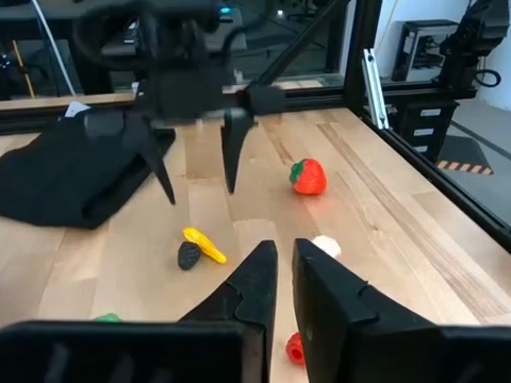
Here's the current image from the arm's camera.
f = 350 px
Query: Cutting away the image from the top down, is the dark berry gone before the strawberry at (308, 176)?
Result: no
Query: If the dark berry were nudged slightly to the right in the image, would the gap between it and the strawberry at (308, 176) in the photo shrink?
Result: yes
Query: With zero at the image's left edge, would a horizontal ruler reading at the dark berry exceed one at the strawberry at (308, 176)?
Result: no
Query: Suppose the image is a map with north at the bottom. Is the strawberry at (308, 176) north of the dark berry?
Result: no
